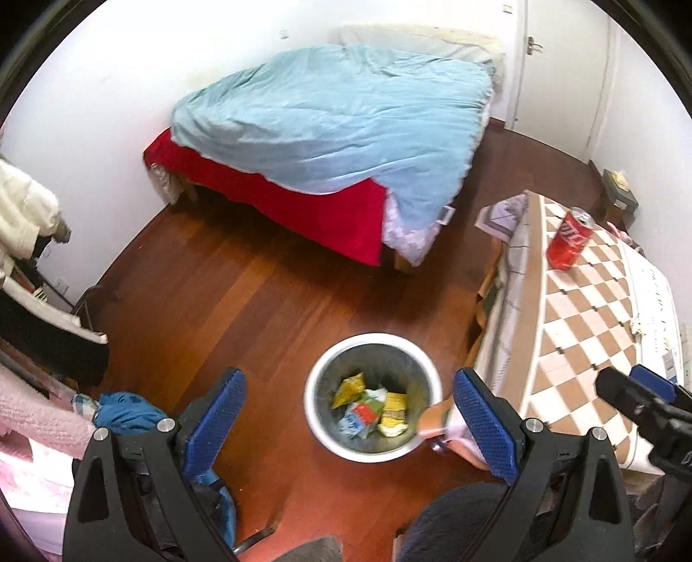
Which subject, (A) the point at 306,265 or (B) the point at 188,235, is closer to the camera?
(A) the point at 306,265

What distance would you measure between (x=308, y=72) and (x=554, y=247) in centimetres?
163.7

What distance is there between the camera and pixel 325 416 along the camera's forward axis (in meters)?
0.52

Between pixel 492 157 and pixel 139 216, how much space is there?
2.34 meters

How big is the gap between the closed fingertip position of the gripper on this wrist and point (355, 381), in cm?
49.2

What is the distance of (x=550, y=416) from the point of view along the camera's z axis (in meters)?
0.26

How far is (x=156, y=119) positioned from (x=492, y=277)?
6.071 feet

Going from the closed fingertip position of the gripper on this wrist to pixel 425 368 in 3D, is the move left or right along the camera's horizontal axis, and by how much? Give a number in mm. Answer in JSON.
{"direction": "right", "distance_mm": 143}

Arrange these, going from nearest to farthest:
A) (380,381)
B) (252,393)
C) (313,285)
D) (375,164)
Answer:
1. (375,164)
2. (380,381)
3. (252,393)
4. (313,285)

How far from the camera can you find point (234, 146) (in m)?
0.74

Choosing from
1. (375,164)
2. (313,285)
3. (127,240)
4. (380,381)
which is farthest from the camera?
(127,240)

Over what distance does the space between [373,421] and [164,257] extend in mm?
1271

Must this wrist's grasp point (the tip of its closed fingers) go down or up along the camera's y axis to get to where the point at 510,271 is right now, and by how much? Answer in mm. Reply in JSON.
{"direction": "up", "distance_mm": 82}

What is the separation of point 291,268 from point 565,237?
0.90 meters

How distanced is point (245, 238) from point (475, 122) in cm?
103.3

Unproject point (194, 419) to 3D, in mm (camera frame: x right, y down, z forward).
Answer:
(-52, 42, 71)

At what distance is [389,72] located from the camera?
3.568ft

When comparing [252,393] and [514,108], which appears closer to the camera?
[252,393]

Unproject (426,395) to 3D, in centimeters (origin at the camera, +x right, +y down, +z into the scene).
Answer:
(15.0, 20.3, 49.0)

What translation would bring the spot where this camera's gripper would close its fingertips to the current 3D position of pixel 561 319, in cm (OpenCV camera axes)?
(34.8, 0.7, 20.9)

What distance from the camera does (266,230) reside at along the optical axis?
1.15m

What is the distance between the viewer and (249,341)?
0.85m

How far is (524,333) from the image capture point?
33.5 centimetres

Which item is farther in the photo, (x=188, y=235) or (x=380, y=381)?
(x=188, y=235)

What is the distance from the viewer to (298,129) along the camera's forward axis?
59.0cm

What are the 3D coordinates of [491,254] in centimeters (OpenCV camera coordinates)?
(57.9, -16.4, 98.8)

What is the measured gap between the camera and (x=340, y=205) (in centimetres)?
74.4
